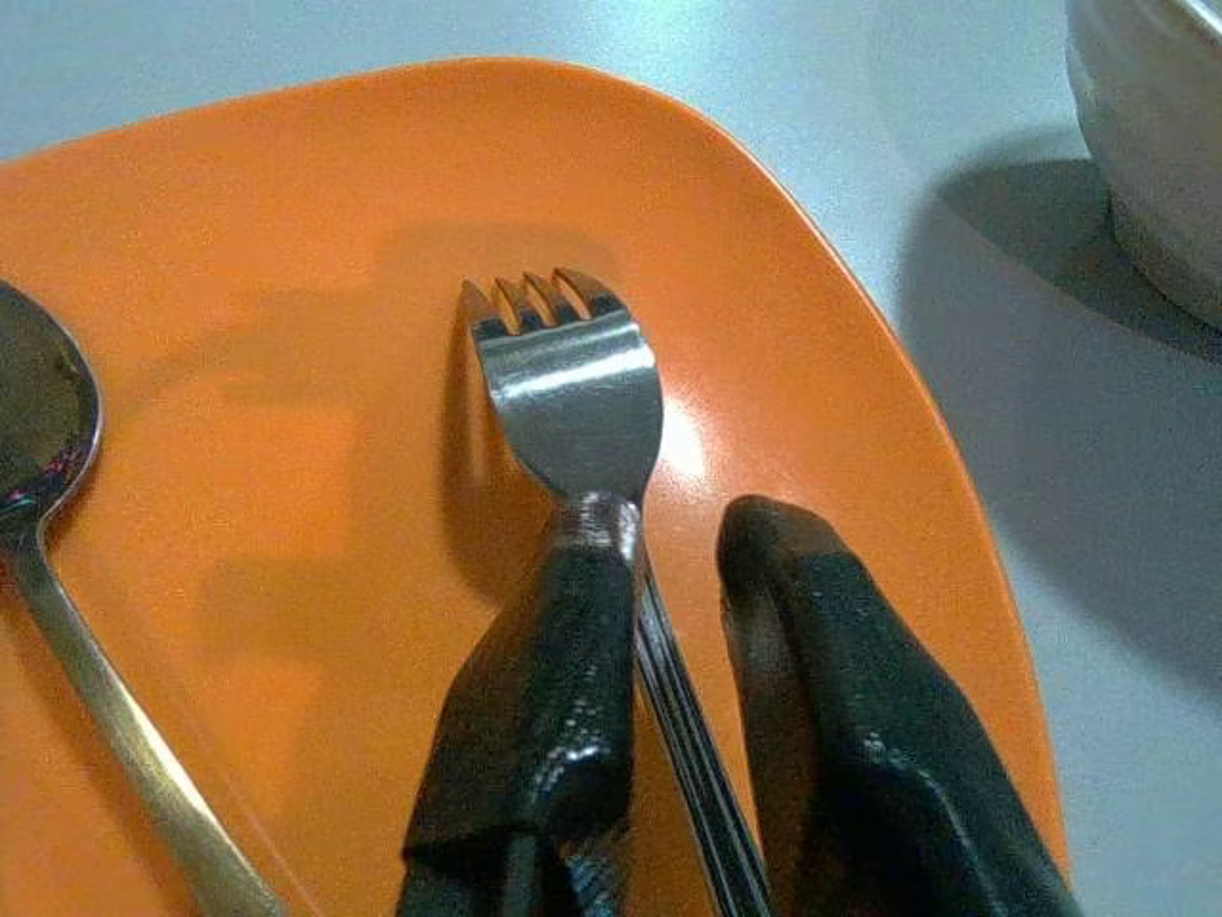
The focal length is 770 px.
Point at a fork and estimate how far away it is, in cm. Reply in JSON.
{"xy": [569, 373], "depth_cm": 12.3}
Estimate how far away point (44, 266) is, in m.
0.13
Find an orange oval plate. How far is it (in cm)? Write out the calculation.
Position in the image: (302, 526)
Opposite edges: (69, 587), (941, 424)
Span in the image = √((941 − 69)² + (587 − 424)²) = 887 px
True span ≈ 14.0 cm
Depth = focal length × true span / span in the image = 770 × 14.0 / 887 = 12.2 cm
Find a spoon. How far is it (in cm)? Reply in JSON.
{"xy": [48, 390], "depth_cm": 12.1}
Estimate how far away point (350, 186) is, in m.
0.15
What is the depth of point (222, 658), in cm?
11.0
